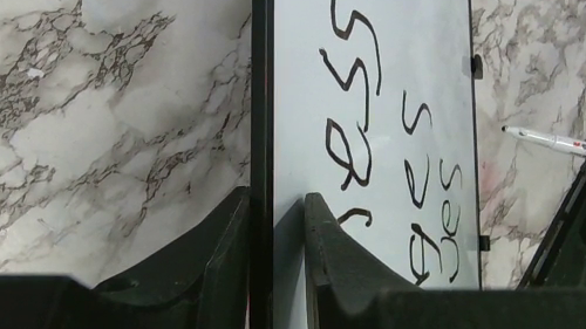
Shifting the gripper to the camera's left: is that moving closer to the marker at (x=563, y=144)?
no

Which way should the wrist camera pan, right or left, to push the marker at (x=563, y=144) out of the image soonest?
left

